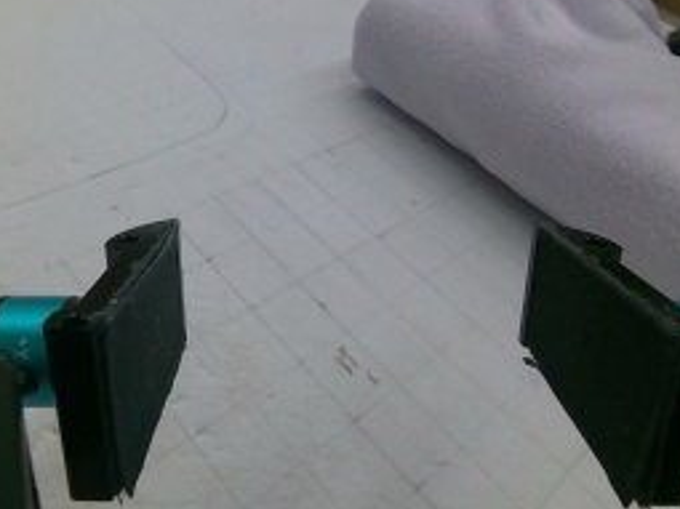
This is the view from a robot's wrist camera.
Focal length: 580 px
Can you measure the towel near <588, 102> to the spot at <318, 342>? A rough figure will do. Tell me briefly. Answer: I'd say 5 inches.
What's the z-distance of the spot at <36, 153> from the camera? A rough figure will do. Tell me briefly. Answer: Its depth is about 8 inches.
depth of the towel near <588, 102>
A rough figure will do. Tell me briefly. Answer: It's roughly 9 inches from the lens.
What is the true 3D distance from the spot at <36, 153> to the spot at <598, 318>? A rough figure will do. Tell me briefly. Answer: They're about 8 inches apart.
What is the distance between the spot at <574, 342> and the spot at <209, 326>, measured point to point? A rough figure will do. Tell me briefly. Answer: approx 4 inches
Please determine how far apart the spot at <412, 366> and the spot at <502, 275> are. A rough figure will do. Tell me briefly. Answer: 2 inches
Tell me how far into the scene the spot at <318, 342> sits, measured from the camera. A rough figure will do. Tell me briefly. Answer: The camera is 7 inches from the spot at <318, 342>.
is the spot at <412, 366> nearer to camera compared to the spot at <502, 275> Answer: Yes.
